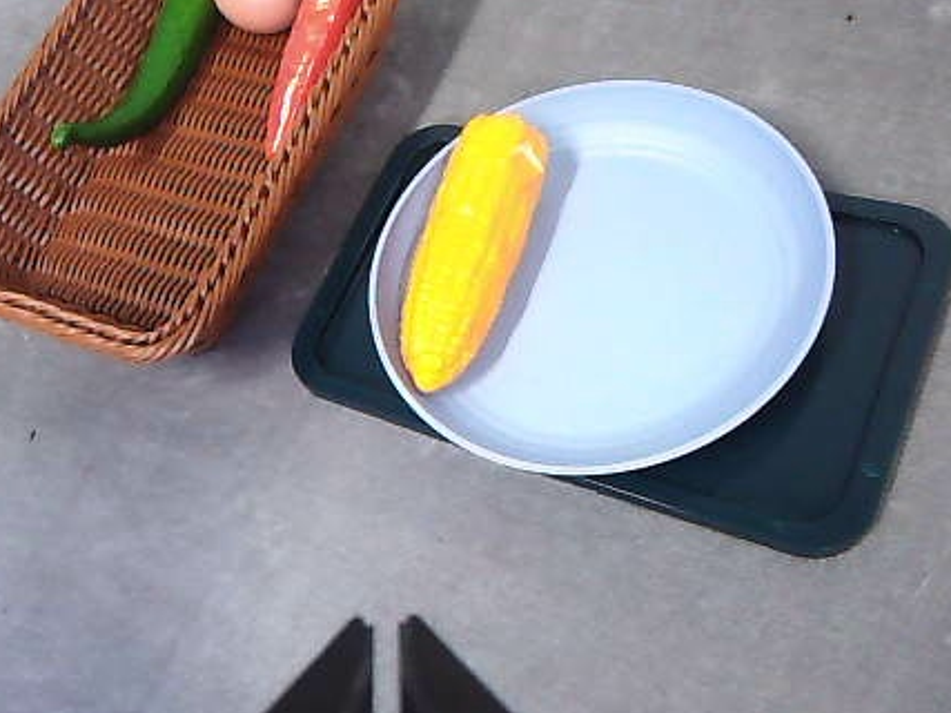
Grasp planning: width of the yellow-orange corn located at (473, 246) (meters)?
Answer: About 0.044 meters across.
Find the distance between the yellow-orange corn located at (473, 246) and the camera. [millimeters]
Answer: Roughly 437 millimeters from the viewpoint.
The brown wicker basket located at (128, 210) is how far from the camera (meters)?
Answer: It's roughly 0.556 meters from the lens.
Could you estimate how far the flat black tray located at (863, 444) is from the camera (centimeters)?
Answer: Looks like 39.4 centimeters.
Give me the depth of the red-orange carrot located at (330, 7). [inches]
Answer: I'd estimate 19.9 inches.
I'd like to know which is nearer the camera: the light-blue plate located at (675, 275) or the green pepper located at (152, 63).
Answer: I'd say the light-blue plate.
